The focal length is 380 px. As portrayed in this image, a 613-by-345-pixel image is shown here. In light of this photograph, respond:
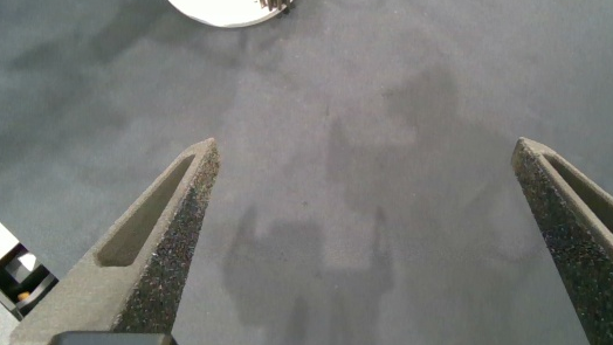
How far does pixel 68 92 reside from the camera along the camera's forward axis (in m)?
0.321

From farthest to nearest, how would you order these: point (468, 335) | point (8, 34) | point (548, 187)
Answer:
point (8, 34), point (468, 335), point (548, 187)

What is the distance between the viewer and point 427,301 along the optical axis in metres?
0.304

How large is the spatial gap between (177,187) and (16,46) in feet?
1.057

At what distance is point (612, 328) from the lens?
76 millimetres

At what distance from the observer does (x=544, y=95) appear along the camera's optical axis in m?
0.325

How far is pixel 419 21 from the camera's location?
332 mm

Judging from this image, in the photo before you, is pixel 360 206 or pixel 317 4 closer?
pixel 360 206

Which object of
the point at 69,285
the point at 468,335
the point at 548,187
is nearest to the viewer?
the point at 69,285

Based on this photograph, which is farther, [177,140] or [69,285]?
[177,140]

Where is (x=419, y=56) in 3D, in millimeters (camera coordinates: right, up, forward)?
(100, 102, 328)

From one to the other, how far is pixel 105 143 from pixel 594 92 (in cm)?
42.7

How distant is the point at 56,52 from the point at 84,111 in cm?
5.7

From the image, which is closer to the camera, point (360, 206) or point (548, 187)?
point (548, 187)

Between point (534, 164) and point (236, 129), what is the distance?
24.7cm

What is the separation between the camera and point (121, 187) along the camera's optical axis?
0.313 metres

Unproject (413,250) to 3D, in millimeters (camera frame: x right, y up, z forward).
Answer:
(89, -65, 309)

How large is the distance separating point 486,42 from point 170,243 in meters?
0.336

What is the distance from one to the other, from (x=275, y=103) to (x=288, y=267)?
5.33 inches

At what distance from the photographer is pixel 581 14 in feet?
1.100

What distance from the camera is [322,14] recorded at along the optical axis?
332 mm

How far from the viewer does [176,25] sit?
0.329 meters

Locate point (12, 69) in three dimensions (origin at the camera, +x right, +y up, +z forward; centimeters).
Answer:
(-24.0, 8.4, 32.4)
